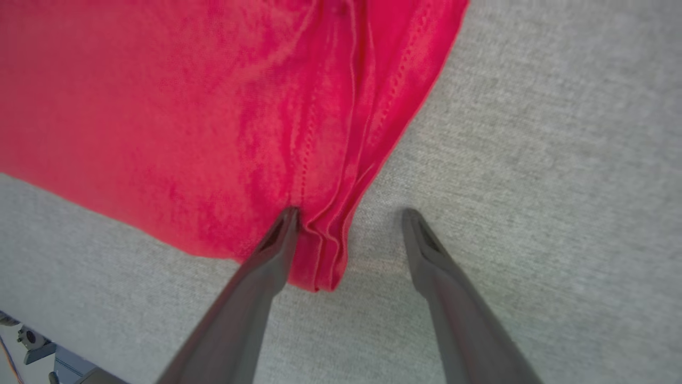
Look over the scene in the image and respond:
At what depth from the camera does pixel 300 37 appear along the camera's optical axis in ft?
0.269

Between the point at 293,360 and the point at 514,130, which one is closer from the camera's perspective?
the point at 514,130

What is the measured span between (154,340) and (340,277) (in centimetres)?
10.9

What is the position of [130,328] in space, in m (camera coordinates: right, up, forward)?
(-0.108, -0.071, 0.132)

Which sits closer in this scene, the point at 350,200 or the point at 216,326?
the point at 216,326

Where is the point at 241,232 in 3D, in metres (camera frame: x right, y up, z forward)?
(-0.038, -0.016, 0.103)

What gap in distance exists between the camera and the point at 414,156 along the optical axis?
0.083 m

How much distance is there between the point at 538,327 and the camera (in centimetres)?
8.9

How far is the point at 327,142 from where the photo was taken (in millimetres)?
88

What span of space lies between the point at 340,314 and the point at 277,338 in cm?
3.2

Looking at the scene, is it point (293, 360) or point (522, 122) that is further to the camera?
point (293, 360)

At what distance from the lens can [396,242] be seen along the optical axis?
9.1 centimetres

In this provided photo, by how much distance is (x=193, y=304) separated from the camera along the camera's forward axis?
0.119m

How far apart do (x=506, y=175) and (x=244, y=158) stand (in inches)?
3.45

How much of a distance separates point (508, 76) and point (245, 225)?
0.331 ft

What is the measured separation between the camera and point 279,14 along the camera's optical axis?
0.081m

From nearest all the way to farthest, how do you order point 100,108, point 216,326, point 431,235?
point 216,326, point 431,235, point 100,108

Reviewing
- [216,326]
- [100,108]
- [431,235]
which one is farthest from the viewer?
[100,108]

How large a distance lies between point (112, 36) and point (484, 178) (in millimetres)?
140

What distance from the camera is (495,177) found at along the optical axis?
0.264 ft

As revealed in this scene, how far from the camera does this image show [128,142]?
0.103 m

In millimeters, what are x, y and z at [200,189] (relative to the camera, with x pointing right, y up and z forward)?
(-54, 0, 102)

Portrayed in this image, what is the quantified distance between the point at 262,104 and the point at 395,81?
0.147 ft
